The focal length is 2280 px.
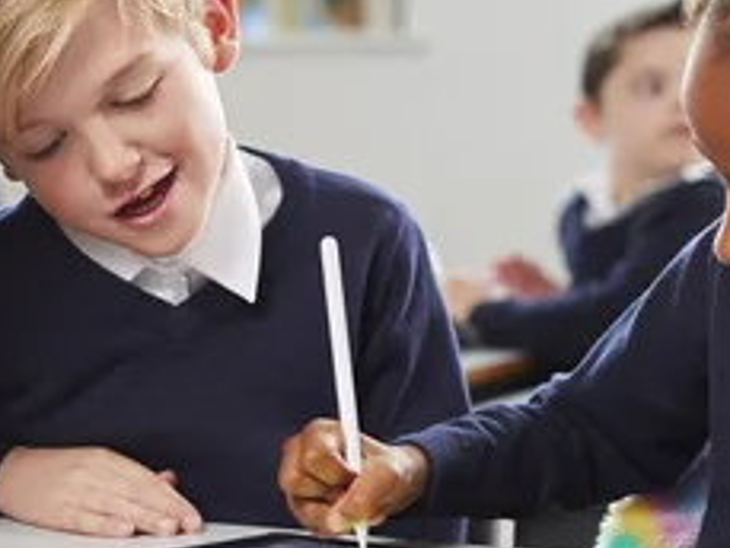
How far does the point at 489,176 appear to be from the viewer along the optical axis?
4.96m

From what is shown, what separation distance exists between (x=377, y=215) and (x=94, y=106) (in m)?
0.31

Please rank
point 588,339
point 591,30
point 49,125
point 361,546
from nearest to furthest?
point 361,546
point 49,125
point 588,339
point 591,30

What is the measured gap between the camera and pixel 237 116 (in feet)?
16.8

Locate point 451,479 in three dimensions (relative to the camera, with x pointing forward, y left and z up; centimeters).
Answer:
(162, -6, -15)

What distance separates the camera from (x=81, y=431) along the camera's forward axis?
1.88 meters

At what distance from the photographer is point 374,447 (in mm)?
1564

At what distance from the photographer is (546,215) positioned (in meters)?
4.93

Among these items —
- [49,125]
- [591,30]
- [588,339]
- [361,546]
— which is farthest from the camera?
[591,30]

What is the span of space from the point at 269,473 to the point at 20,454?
0.23 meters

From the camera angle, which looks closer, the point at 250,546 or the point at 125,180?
the point at 250,546

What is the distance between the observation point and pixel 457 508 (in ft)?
5.39

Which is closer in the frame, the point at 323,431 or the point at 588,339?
the point at 323,431

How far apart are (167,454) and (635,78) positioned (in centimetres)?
211

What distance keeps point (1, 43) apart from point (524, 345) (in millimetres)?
1724

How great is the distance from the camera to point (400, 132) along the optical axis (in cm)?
499

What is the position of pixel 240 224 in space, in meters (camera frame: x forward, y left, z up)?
(1.87, 0.10, 0.04)

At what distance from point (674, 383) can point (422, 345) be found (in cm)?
32

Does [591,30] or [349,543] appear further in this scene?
[591,30]

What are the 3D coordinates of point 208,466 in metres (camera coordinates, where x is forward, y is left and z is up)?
(1.87, 0.13, -0.16)

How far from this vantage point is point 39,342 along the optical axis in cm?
190

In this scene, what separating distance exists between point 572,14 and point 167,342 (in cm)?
312

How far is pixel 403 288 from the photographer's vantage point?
1941mm
